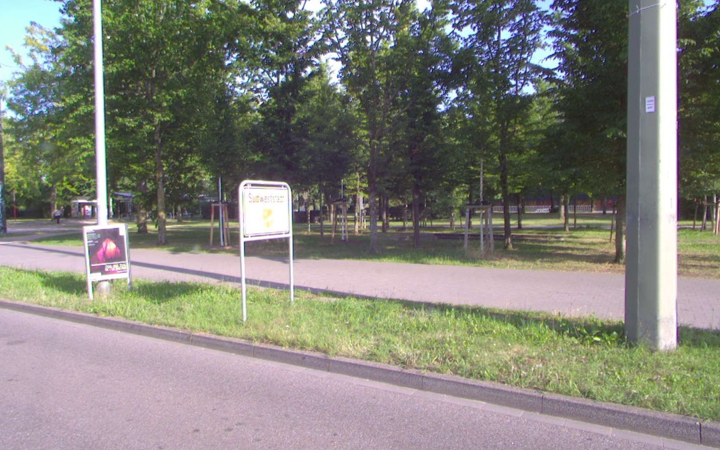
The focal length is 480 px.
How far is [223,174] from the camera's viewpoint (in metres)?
18.8

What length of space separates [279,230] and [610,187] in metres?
6.66

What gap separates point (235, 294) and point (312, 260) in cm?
436

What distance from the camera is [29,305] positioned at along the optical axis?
780 centimetres

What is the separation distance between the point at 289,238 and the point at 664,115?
453 cm

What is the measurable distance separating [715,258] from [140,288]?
501 inches

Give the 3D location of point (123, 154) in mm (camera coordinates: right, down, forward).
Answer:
(-8548, -2449, 17149)

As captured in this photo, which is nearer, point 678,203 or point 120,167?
point 678,203

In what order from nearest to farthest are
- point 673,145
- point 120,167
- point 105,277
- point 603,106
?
1. point 673,145
2. point 105,277
3. point 603,106
4. point 120,167

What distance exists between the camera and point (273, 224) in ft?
21.4

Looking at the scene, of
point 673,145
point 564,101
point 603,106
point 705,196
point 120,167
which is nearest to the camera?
point 673,145

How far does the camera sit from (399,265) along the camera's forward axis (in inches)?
417

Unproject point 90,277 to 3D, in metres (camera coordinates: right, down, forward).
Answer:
(-5.45, 1.02, 9.62)

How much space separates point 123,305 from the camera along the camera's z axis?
280 inches

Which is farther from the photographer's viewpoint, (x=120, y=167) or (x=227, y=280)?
(x=120, y=167)

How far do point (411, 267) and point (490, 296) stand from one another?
3150mm

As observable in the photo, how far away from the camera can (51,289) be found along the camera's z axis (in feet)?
29.0

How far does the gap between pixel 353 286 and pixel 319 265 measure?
273 centimetres

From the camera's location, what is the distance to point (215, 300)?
23.6ft

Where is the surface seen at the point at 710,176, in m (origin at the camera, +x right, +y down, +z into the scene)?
(8.09, -1.09, 11.43)

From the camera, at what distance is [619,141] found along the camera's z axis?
980cm

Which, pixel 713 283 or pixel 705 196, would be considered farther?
pixel 705 196

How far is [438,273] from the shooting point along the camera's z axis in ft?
31.1
